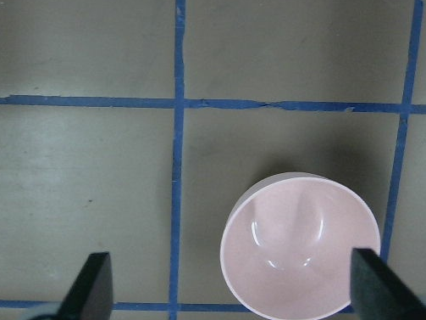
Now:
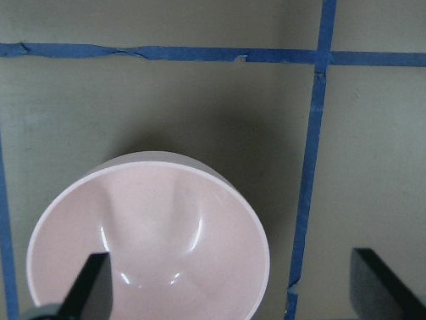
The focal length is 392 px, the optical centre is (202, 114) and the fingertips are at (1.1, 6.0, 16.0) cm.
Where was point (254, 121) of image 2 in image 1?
[356, 153]
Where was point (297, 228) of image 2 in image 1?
[384, 232]
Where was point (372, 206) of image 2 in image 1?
out of view
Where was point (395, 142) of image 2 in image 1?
out of view
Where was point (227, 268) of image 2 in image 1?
[343, 256]
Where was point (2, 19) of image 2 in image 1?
[192, 83]
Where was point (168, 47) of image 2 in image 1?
[300, 102]
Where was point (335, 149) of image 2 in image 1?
[413, 173]
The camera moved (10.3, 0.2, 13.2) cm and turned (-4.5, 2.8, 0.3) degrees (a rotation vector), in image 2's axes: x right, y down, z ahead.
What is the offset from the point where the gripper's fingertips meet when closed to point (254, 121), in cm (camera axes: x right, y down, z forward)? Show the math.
In image 1: (356, 153)
Lens distortion: small
Without the rotation = (356, 153) rotated by (4.5, -2.8, -0.3) degrees = (334, 121)
Disparity in x = 334 - 254 = 80 px
Pixels from centre = 334 - 202 = 132 px
Depth = (focal length * move right - pixels from centre * move ahead) / disparity = (392 * 10.3 - 132 * 13.2) / 80 = (4037.6 - 1742.4) / 80 = 2295.2 / 80 = 28.7 cm
Right of the camera = (x - centre x) * depth / focal length = (254 - 202) * 28.7 / 392 = 3.8 cm
Down from the camera = (y - centre y) * depth / focal length = (121 - 114) * 28.7 / 392 = 0.5 cm
Offset = (right, down, depth) - fingertips = (3.8, 0.5, 28.7) - (1.1, 6.0, 16.0) = (2.7, -5.5, 12.7) cm
Would the fingertips close on that exact spot? no
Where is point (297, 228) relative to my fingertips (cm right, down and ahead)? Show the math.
In image 1: (384, 232)
Lens distortion: small
Without the rotation = (384, 232) rotated by (4.5, -2.8, -0.3) degrees = (358, 196)
Disparity in x = 358 - 297 = 61 px
Pixels from centre = 358 - 202 = 156 px
Depth = (focal length * move right - pixels from centre * move ahead) / disparity = (392 * 10.3 - 156 * 13.2) / 61 = (4037.6 - 2059.2) / 61 = 1978.4 / 61 = 32.4 cm
Right of the camera = (x - centre x) * depth / focal length = (297 - 202) * 32.4 / 392 = 7.9 cm
Down from the camera = (y - centre y) * depth / focal length = (228 - 114) * 32.4 / 392 = 9.4 cm
Offset = (right, down, depth) - fingertips = (7.9, 9.4, 32.4) - (1.1, 6.0, 16.0) = (6.8, 3.4, 16.4) cm
Would the fingertips close on that exact spot? no
